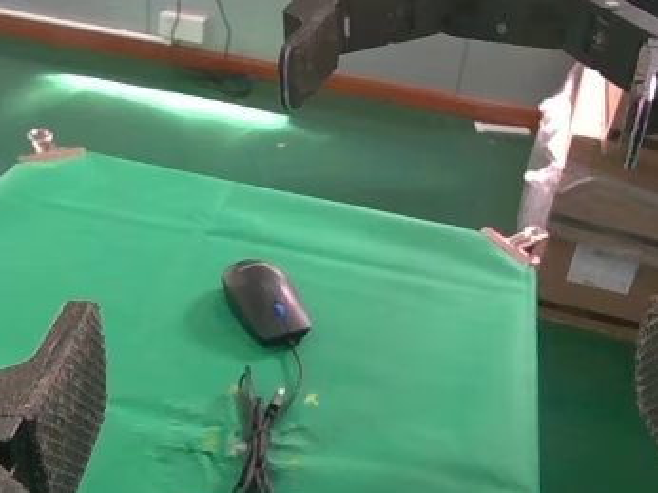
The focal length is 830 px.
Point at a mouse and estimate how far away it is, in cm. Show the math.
Location: (267, 301)
Edge pixels: (236, 319), (293, 288)
Size in the image = sqrt((293 - 236)^2 + (319 - 288)^2) = 65 px
Real size ≈ 5.8 cm
Distance from the camera = focal length * real size / size in the image = 830 * 5.8 / 65 = 74.1 cm
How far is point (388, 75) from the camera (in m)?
3.169
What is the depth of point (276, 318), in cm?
71.7
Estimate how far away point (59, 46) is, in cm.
340.2
